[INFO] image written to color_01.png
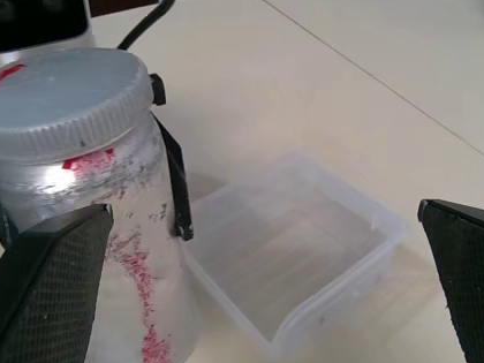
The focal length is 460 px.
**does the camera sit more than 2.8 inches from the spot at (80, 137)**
Yes.

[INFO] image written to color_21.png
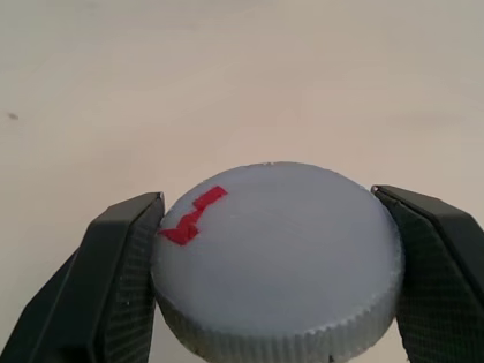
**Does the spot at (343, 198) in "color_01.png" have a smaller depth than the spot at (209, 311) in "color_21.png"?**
No.

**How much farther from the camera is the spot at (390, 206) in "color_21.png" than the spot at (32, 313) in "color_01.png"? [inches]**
1.1 inches.

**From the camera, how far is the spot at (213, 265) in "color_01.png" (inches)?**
Around 11.8 inches.

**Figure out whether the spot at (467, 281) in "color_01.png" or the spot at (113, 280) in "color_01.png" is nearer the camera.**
The spot at (467, 281) in "color_01.png".

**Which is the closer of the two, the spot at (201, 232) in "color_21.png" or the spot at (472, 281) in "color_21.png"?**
The spot at (472, 281) in "color_21.png".

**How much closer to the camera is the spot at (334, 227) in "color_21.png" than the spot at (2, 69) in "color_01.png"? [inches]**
2.0 inches.

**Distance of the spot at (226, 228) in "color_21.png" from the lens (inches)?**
Around 3.4 inches.

